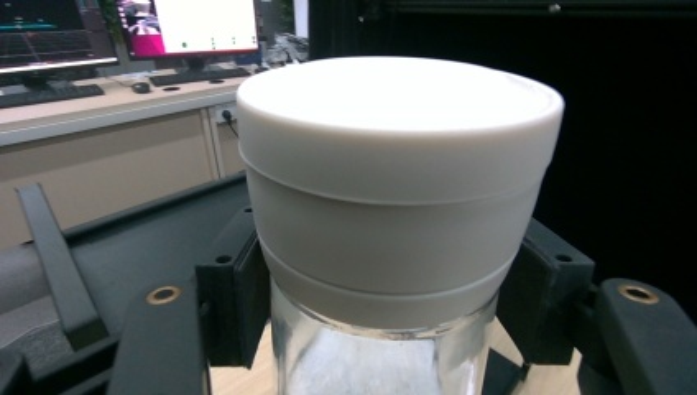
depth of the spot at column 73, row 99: 138 centimeters
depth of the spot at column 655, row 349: 5 centimeters
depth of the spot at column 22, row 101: 133 centimeters
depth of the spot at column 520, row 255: 8 centimeters
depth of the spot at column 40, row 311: 138 centimeters
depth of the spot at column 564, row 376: 49 centimeters
